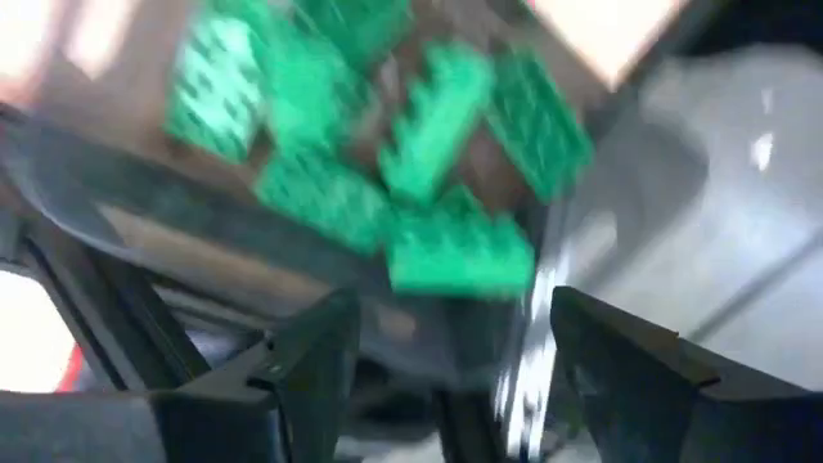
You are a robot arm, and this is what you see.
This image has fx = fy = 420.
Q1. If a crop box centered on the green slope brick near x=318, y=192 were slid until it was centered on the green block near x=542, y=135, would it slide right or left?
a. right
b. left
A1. a. right

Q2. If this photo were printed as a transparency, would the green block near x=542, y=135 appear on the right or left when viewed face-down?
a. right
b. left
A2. b. left

